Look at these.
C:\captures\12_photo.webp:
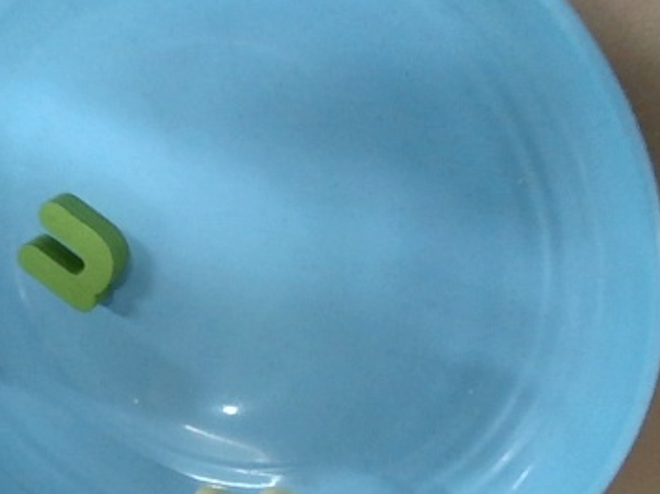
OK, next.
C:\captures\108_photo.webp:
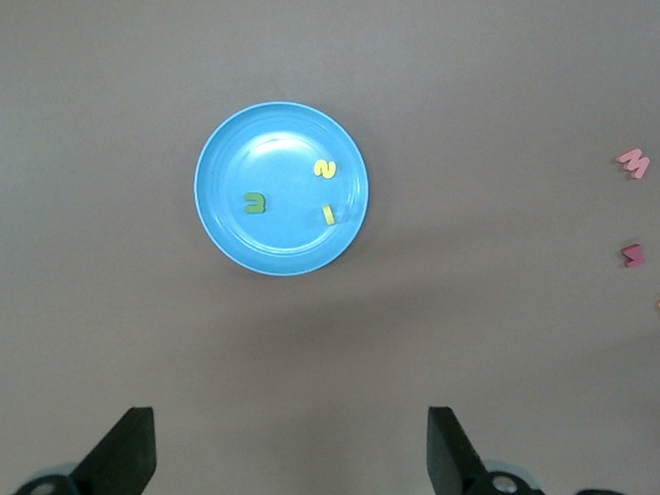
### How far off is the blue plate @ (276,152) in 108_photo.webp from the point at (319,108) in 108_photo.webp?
approx. 2.8 inches

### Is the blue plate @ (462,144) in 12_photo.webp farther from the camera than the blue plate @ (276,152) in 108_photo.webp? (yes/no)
no

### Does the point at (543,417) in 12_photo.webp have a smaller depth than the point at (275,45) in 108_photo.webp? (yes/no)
yes

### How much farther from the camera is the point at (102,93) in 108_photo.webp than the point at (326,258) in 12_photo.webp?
13.9 inches

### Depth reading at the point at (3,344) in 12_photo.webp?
approx. 7.5 inches

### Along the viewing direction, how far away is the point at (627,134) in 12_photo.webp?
approx. 5.1 inches

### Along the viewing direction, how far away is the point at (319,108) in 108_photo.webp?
approx. 20.7 inches

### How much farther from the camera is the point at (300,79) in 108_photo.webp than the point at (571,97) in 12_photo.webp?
15.2 inches

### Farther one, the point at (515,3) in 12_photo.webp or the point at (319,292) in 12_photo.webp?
the point at (319,292) in 12_photo.webp

